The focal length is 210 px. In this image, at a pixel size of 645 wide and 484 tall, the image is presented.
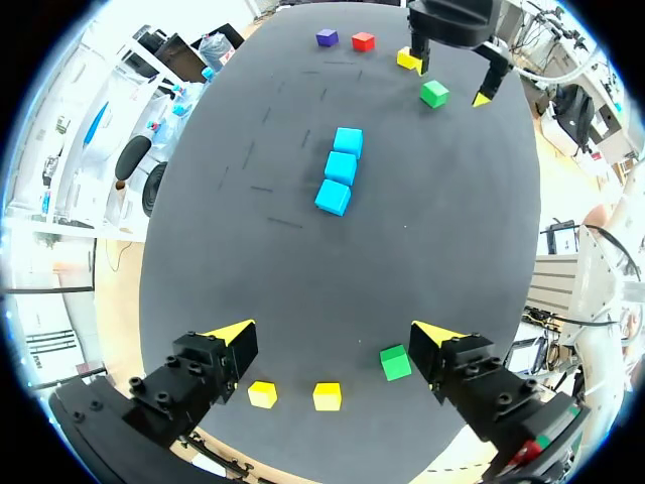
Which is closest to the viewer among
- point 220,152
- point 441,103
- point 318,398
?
point 318,398

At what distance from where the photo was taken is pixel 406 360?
20.6 cm

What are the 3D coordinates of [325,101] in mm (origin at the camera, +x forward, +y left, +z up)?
(271, 11, 223)

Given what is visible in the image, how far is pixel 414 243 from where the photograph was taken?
24.2cm

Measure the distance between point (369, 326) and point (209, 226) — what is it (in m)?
0.272

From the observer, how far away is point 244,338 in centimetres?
9.3

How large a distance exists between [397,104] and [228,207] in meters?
0.296

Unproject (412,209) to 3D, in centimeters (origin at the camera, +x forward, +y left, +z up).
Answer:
(24.5, -9.8, 4.6)

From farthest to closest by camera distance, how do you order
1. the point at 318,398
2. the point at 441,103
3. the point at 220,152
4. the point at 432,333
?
1. the point at 220,152
2. the point at 441,103
3. the point at 318,398
4. the point at 432,333

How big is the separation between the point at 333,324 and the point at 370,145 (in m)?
0.236

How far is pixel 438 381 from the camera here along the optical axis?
64mm

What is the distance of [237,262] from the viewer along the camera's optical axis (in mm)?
276

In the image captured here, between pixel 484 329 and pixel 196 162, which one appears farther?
pixel 196 162

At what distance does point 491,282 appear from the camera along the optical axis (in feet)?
0.728

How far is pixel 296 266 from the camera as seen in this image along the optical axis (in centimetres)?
26.2

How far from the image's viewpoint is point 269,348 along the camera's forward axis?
0.262 m

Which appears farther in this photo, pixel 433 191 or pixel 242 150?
pixel 242 150

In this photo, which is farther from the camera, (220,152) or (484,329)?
(220,152)

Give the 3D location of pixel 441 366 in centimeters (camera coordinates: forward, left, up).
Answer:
(6.4, -4.2, -4.6)

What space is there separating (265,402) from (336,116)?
42.0 cm

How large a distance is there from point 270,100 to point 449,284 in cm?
39.2

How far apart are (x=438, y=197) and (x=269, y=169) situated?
0.758 feet

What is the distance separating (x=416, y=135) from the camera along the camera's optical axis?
248mm
